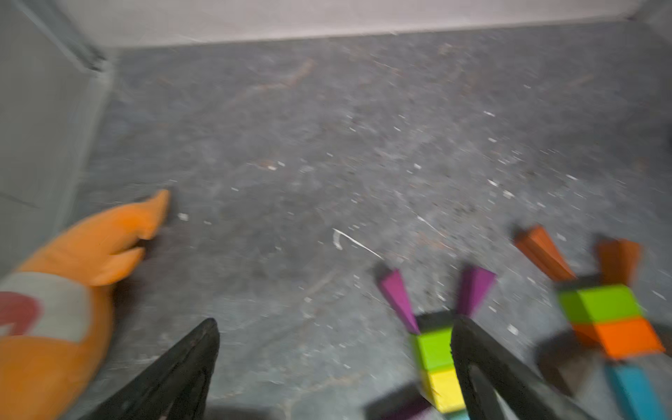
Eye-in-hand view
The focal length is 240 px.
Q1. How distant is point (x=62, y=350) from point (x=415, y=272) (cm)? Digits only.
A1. 33.8

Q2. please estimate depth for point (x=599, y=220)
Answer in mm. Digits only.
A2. 325

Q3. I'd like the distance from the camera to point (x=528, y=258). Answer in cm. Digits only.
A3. 30.0

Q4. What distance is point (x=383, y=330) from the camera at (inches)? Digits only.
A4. 10.3

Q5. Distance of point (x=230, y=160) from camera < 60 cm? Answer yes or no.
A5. yes

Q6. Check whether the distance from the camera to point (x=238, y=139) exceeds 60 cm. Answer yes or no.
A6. no

